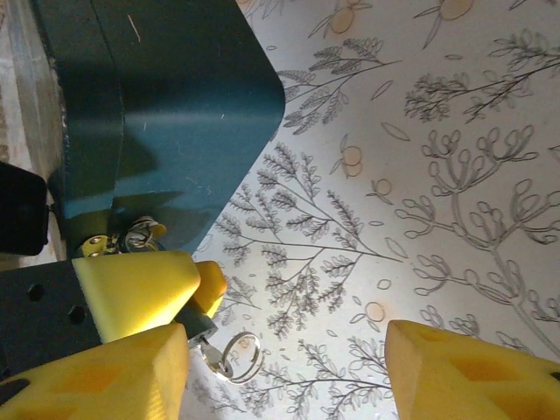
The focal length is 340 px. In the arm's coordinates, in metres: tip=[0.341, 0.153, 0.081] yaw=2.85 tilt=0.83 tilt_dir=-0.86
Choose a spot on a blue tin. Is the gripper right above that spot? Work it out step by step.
Blue tin: at (174, 95)
Where the gripper would land: (395, 288)
Error right in the picture ≈ -0.020 m
Error up in the picture ≈ 0.067 m
Picture right, in the arm's axes = (cos(yaw), sin(yaw)) = (cos(2.85), sin(2.85)) = (-0.958, 0.287)
Picture up, in the arm's axes = (-sin(yaw), cos(yaw)) = (-0.287, -0.958)
Move = error right * picture right + error up * picture up = -0.020 * (-0.958, 0.287) + 0.067 * (-0.287, -0.958) = (0.000, -0.070) m
New position = tip + move = (0.341, 0.153) + (0.000, -0.070) = (0.341, 0.083) m
Distance to move = sqrt(0.000^2 + (-0.070)^2) = 0.070 m
Lined up (within 0.02 m)? 0.070 >= 0.02, so no
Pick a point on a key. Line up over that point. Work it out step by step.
Key: at (196, 322)
Where the gripper would land: (395, 288)
Error right in the picture ≈ -0.055 m
Error up in the picture ≈ -0.009 m
Picture right, in the arm's axes = (cos(yaw), sin(yaw)) = (cos(2.85), sin(2.85)) = (-0.958, 0.287)
Picture up, in the arm's axes = (-sin(yaw), cos(yaw)) = (-0.287, -0.958)
Move = error right * picture right + error up * picture up = -0.055 * (-0.958, 0.287) + (-0.009) * (-0.287, -0.958) = (0.055, -0.007) m
New position = tip + move = (0.341, 0.153) + (0.055, -0.007) = (0.396, 0.146) m
Distance to move = sqrt(0.055^2 + (-0.007)^2) = 0.055 m
Lined up already (within 0.02 m)? 0.055 >= 0.02, so no
